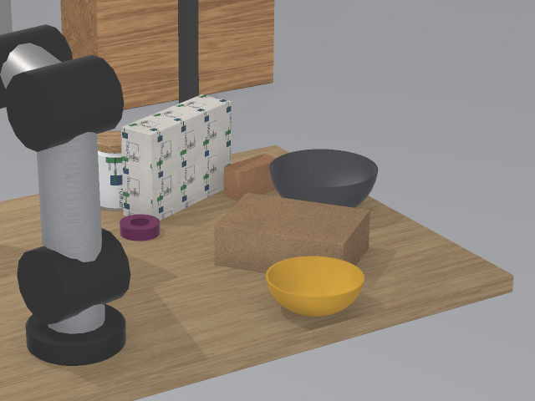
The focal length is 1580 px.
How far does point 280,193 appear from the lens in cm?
253.6

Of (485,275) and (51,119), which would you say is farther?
(485,275)

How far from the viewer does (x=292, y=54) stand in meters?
5.851

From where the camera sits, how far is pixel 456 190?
181.20 inches

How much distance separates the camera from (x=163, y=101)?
17.411ft

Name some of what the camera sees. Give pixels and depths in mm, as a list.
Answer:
- box (288, 232): 2326 mm

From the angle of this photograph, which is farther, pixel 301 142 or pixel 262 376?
pixel 301 142

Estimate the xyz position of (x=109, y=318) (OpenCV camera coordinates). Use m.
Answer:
(-0.212, 0.159, 2.123)

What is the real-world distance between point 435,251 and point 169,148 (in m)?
0.452

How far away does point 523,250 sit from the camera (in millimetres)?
4203

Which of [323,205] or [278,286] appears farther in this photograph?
[323,205]

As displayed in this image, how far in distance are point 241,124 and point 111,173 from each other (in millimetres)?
2588

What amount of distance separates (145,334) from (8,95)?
391mm

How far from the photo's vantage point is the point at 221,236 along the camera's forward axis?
2352 millimetres

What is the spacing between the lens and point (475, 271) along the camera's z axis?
236.2 cm

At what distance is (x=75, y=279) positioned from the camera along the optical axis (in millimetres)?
2030

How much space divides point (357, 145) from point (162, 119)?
2456mm

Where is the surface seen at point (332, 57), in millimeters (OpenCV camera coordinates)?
(239, -530, 5828)
